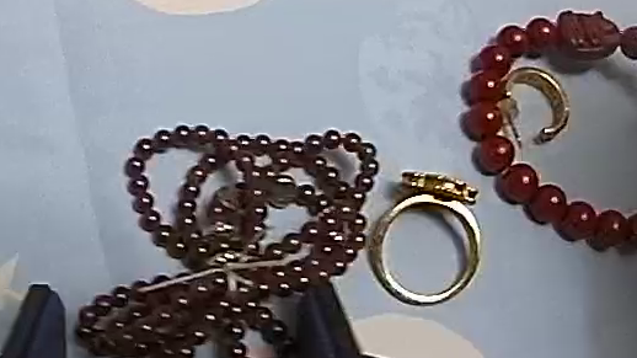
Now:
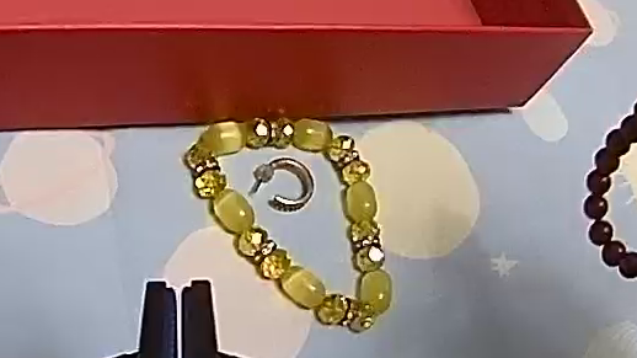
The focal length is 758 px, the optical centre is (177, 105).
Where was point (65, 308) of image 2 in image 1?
out of view
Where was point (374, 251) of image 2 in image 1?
out of view
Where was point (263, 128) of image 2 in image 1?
out of view
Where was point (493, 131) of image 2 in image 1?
out of view
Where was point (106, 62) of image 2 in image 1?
out of view
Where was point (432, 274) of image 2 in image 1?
out of view
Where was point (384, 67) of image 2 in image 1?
out of view
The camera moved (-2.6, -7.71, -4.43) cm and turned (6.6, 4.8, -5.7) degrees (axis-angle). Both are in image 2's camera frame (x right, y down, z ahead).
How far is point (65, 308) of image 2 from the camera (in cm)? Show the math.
Same point in image 1: out of view, so can't triangulate
Depth by eye ≈ 20.5 cm
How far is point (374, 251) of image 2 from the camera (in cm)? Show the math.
Same point in image 1: out of view, so can't triangulate
Depth by eye ≈ 22.8 cm
